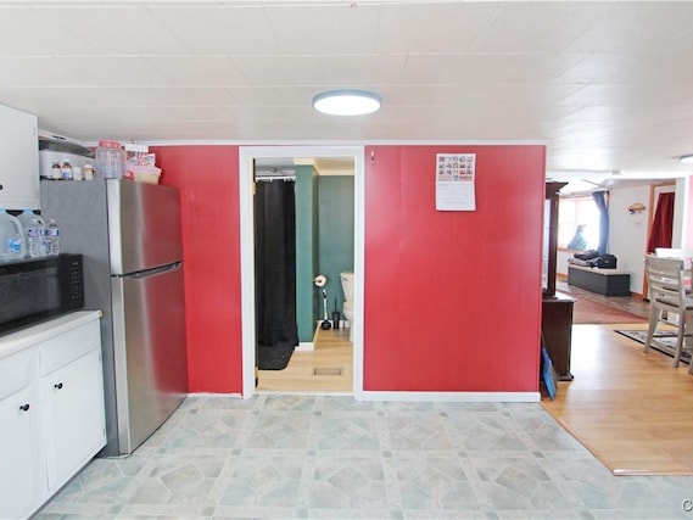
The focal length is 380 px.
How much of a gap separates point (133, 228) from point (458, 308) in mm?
2355

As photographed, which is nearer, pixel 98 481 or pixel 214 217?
pixel 98 481

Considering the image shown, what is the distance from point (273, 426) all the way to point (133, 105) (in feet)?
7.14

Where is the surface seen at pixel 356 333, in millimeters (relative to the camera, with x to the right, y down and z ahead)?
(76, 581, 2984)

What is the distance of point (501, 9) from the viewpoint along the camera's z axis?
109 centimetres

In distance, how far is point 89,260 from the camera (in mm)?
2146

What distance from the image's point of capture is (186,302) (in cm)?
296

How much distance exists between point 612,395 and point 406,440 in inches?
76.8

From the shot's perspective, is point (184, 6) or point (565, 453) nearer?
point (184, 6)

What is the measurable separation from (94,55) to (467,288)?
8.67 feet

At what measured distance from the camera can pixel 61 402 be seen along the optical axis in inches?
74.5

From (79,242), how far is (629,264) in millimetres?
8833

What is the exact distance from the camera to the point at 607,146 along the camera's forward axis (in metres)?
3.23

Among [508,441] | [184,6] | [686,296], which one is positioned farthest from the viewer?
[686,296]

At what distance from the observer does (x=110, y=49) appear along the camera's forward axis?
1.32m

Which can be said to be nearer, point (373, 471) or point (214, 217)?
point (373, 471)

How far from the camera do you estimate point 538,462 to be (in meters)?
2.25

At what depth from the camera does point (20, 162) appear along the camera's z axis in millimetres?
2053

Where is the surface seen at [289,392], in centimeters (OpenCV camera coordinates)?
(-48, 111, 312)

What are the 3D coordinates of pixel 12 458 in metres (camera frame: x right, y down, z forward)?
(-1.44, 0.85, 1.59)

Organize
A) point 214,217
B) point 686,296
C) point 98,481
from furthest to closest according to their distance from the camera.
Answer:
point 686,296 → point 214,217 → point 98,481

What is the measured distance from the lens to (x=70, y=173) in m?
2.19

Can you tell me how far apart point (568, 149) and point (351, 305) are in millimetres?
2685
